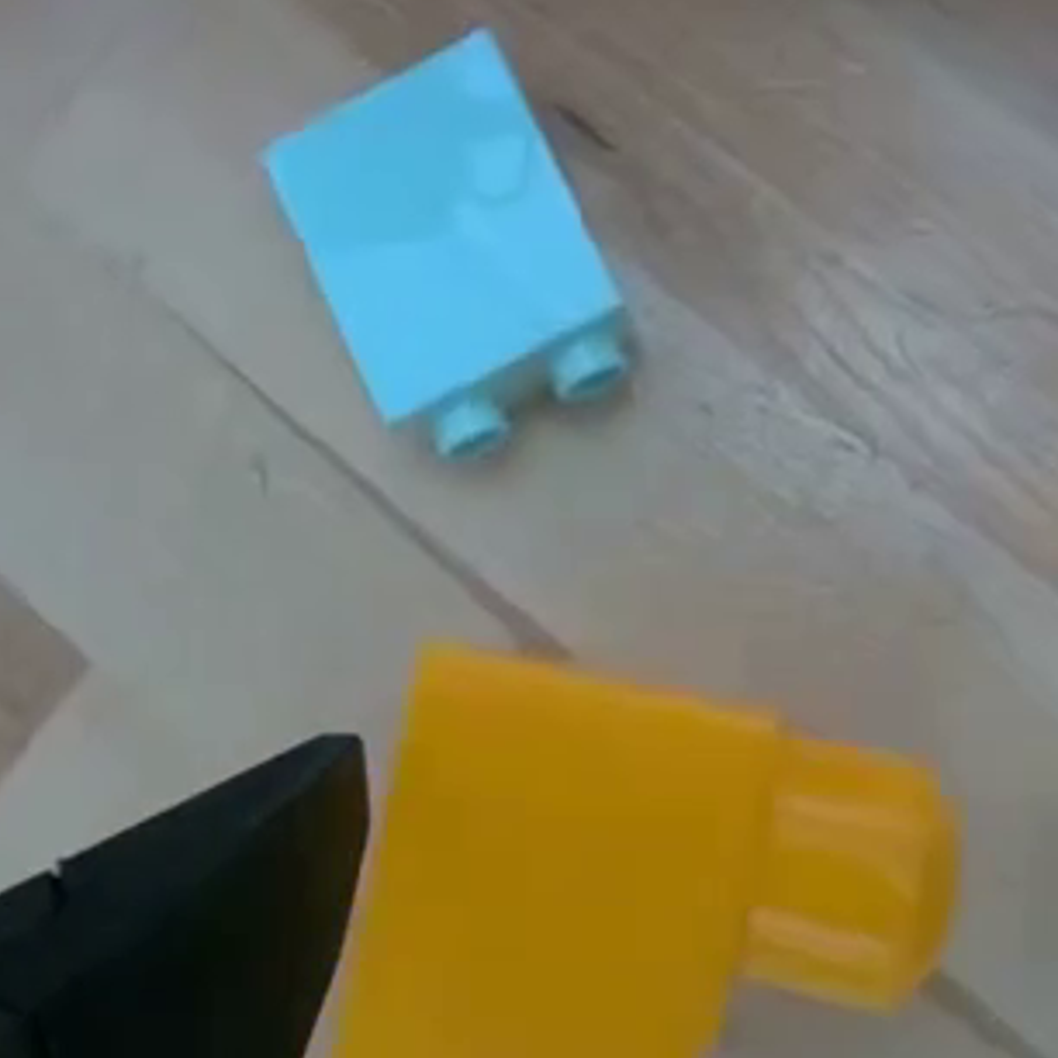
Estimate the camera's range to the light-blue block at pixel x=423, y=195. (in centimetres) Its depth is about 13.3 cm.
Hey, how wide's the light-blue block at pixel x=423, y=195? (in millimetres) It measures about 32 mm.
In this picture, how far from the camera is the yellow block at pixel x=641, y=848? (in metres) The yellow block at pixel x=641, y=848 sits about 0.110 m away.
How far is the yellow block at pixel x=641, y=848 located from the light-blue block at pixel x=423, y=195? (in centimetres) Somewhere around 8.0 cm.
